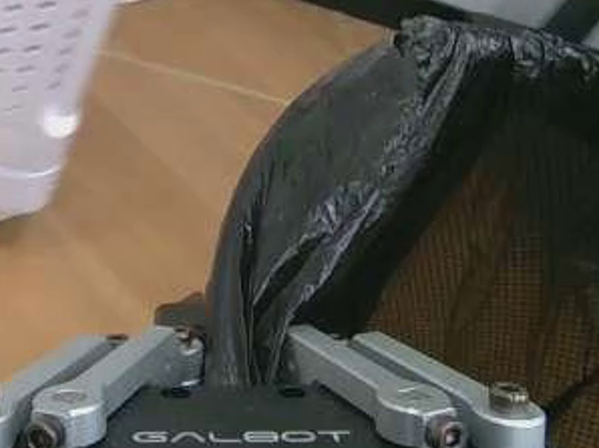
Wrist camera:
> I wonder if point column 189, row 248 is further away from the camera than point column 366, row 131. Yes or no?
Yes
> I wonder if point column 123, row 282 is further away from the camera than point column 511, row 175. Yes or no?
Yes
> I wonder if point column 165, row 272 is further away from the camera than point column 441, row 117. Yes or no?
Yes
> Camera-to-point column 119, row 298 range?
0.604 m
